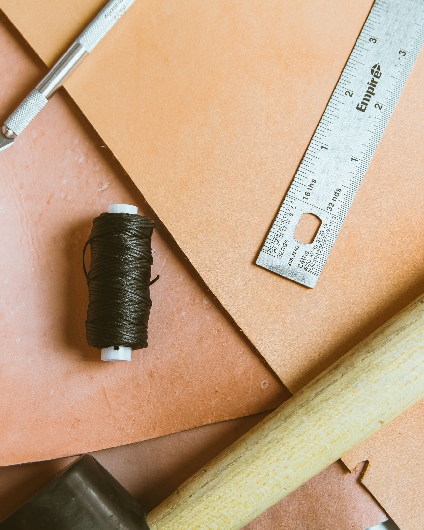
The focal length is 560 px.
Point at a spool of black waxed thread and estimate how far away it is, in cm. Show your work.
Location: (118, 281)
Endpoints: (115, 360), (123, 204)
Size in pixels = √((123 - 115)² + (360 - 204)²) = 156 px
True size ≈ 6.5 cm
Depth = focal length × true size / size in pixels = 560 × 6.5 / 156 = 23.3 cm
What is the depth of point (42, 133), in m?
0.25
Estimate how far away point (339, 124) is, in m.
0.25
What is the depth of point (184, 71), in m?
0.25
